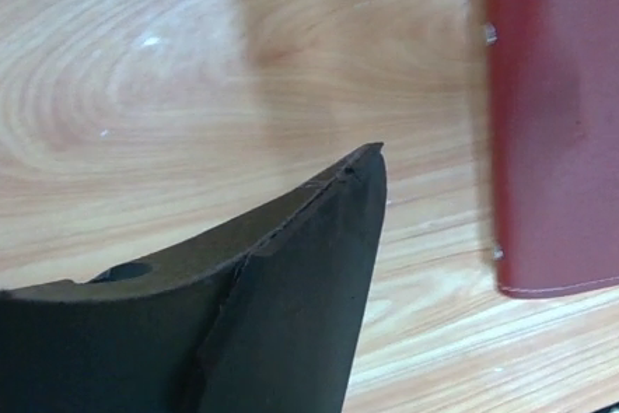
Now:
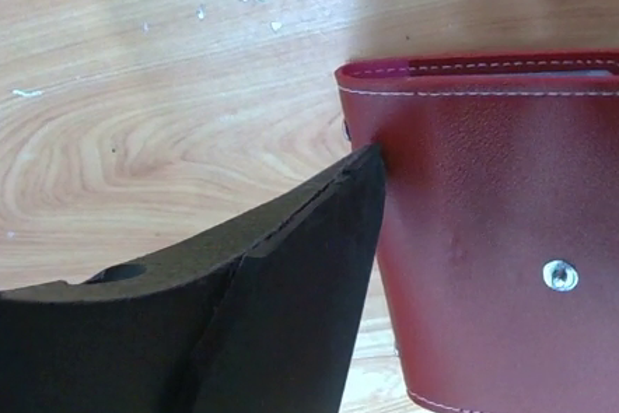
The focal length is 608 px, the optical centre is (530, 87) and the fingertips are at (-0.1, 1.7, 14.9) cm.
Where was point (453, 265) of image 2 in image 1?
[566, 140]
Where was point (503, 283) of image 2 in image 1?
[609, 151]
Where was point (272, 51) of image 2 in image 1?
out of view
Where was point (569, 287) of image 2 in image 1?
out of view
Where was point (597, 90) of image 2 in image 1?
out of view
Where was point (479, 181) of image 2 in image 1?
[595, 61]
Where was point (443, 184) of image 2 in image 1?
[566, 66]
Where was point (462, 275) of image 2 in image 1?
[574, 148]
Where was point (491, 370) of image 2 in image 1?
[593, 231]
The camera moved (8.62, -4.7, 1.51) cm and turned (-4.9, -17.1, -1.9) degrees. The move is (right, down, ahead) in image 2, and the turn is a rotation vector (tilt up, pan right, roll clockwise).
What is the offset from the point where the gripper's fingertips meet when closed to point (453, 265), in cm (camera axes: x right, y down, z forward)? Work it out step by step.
Match in image 1: (566, 140)
Lens distortion: small
With the camera's turn undone = (566, 140) rotated by (4.9, 17.1, 1.9) degrees = (756, 94)
Disparity in x = 756 − 453 = 303 px
Pixels from centre = 756 − 530 = 226 px
Depth = (focal length × move right − pixels from centre × move ahead) ÷ disparity = (608 × 8.62 − 226 × 1.51) ÷ 303 = (5240.96 − 341.26) ÷ 303 = 4899.7 ÷ 303 = 16.2 cm
Right of the camera = (x − centre x) × depth ÷ focal length = (453 − 530) × 16.2 ÷ 608 = -2.1 cm
Down from the camera = (y − centre y) × depth ÷ focal length = (265 − 87) × 16.2 ÷ 608 = 4.7 cm
From the fingertips = (right, down, depth) − fingertips = (-2.1, 4.7, 16.2) − (-0.1, 1.7, 14.9) = (-2.0, 3.0, 1.3) cm
Between the fingers? no
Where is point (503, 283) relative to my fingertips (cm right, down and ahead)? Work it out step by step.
Match in image 1: (609, 151)
Lens distortion: small
With the camera's turn undone = (609, 151) rotated by (4.9, 17.1, 1.9) degrees = (805, 108)
Disparity in x = 805 − 503 = 302 px
Pixels from centre = 805 − 530 = 275 px
Depth = (focal length × move right − pixels from centre × move ahead) ÷ disparity = (608 × 8.62 − 275 × 1.51) ÷ 302 = (5240.96 − 415.25) ÷ 302 = 4825.71 ÷ 302 = 16.0 cm
Right of the camera = (x − centre x) × depth ÷ focal length = (503 − 530) × 16.0 ÷ 608 = -0.7 cm
Down from the camera = (y − centre y) × depth ÷ focal length = (283 − 87) × 16.0 ÷ 608 = 5.2 cm
From the fingertips = (right, down, depth) − fingertips = (-0.7, 5.2, 16.0) − (-0.1, 1.7, 14.9) = (-0.6, 3.5, 1.1) cm
Between the fingers? no
